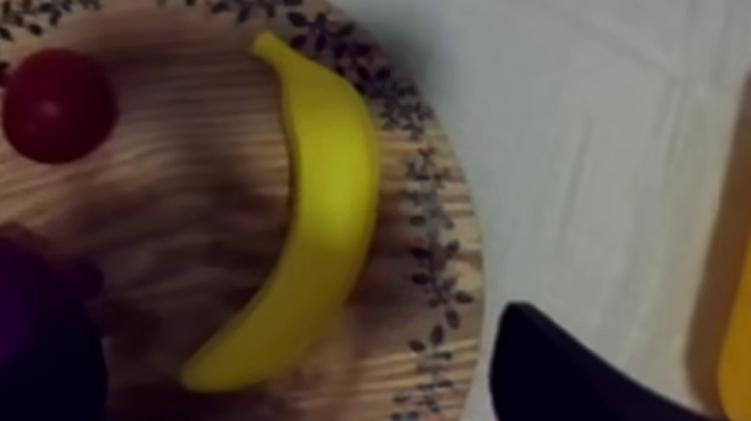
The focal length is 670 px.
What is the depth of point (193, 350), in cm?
27.7
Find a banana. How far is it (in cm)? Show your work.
Location: (314, 210)
Endpoints: (260, 380), (327, 70)
Size in pixels = sqrt((327 - 260)**2 + (380 - 70)**2) = 317 px
Physical size ~ 12.5 cm
Distance = focal length * physical size / size in pixels = 670 * 12.5 / 317 = 26.4 cm
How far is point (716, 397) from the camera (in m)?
0.30
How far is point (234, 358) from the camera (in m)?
0.25
